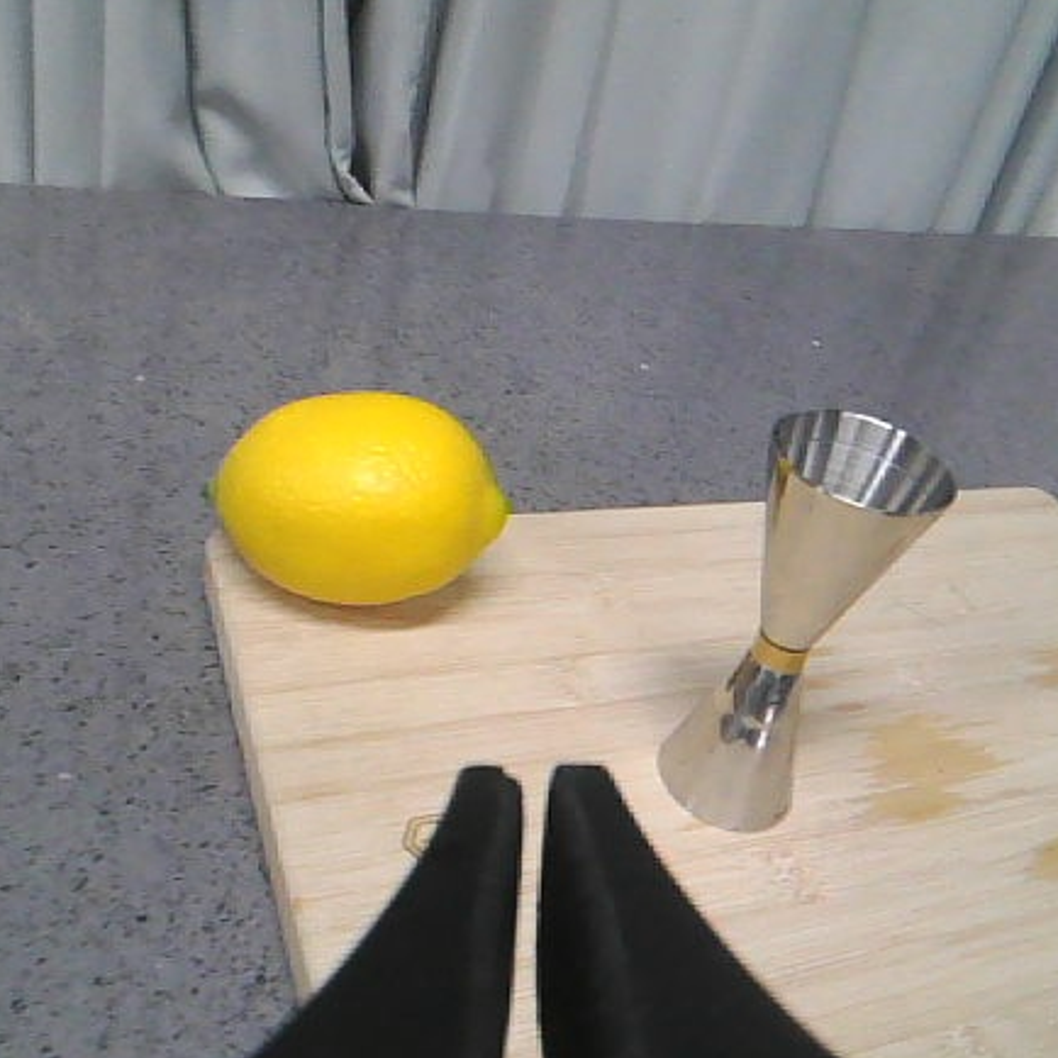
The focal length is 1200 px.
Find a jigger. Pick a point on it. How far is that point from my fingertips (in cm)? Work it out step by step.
Where the fingertips would meet: pixel (533, 851), depth ≈ 11.6 cm
Jigger: pixel (859, 486), depth ≈ 31.0 cm
Ahead = object depth − fingertip depth = 31.0 − 11.6 = 19.4 cm
Right of the fingertips ≈ 8.3 cm
Down from the fingertips ≈ -3.9 cm
Straight-line distance = √(ahead² + right² + down²) = √(19.4² + 8.3² + (-3.9)²) = 21.5 cm
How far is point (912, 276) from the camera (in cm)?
79.5
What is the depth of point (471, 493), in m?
0.356
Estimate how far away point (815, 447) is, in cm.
31.1
